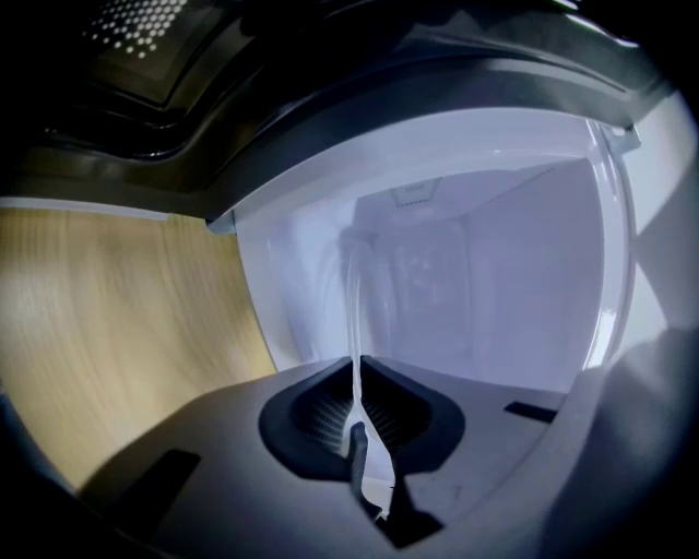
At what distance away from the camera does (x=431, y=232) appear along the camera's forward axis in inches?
11.03

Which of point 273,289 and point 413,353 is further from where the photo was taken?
point 413,353

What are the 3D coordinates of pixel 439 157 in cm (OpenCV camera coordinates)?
(3.5, -4.9, 5.3)

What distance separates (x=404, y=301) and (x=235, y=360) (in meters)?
0.31

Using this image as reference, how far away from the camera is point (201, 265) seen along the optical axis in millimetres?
81

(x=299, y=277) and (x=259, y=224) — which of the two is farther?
(x=299, y=277)

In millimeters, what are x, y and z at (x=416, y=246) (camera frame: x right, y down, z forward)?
(123, -62, 303)

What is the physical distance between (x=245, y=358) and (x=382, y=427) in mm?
102

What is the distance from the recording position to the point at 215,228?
0.08 metres

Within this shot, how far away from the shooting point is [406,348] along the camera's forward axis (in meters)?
0.34

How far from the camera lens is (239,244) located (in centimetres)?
9.3

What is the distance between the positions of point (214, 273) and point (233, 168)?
72 millimetres

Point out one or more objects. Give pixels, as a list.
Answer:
- clear glass turntable plate (353,318)

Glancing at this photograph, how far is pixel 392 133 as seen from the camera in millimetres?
46

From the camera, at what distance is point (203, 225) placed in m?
0.08

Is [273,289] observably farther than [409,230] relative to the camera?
No

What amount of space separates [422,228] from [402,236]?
40 mm

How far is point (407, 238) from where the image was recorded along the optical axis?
303 mm
